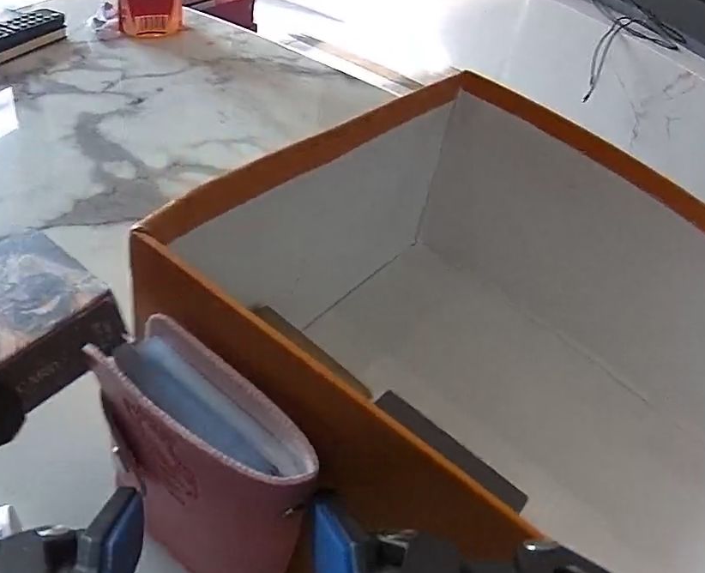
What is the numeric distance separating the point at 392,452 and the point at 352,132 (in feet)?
0.479

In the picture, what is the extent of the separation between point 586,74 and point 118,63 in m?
1.300

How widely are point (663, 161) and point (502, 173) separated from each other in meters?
1.360

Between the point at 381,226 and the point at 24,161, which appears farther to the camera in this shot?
the point at 24,161

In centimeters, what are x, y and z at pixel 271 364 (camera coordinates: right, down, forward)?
(-1.9, 1.8, 15.0)

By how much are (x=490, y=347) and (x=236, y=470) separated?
223 millimetres

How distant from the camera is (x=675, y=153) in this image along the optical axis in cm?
142.9

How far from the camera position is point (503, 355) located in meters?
0.332

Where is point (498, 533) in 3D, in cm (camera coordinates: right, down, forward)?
(3.4, 5.3, 13.2)

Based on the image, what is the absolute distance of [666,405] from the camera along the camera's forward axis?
32.2 centimetres

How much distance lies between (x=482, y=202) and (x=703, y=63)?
4.904ft

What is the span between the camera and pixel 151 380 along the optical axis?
0.157 meters

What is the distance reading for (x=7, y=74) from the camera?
1.575 feet

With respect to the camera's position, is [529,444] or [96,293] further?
[529,444]

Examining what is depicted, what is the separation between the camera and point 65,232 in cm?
33.9

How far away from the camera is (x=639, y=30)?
57.14 inches

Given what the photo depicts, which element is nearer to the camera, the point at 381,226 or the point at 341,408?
the point at 341,408

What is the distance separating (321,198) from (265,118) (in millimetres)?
238

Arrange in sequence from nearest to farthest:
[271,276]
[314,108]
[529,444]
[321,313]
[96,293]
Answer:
[96,293] → [271,276] → [529,444] → [321,313] → [314,108]

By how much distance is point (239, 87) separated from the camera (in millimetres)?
507

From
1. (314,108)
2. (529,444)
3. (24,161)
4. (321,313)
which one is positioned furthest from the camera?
(314,108)

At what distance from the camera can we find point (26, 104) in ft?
1.458

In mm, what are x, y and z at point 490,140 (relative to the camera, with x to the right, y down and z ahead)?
(73, -76, 323)
